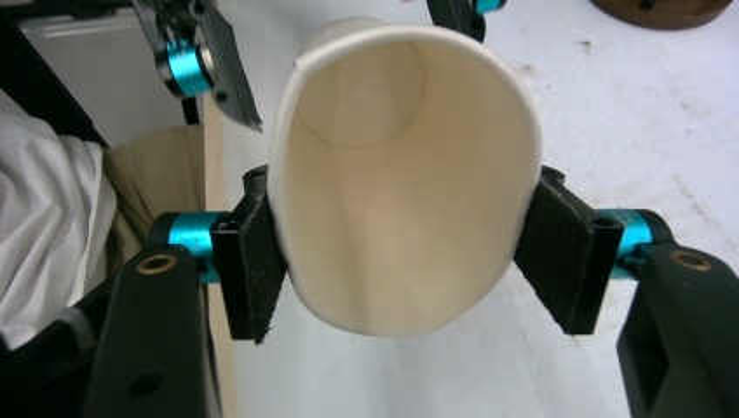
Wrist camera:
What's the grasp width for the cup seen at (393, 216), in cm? approx. 6 cm
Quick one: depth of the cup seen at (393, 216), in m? approx. 0.14 m
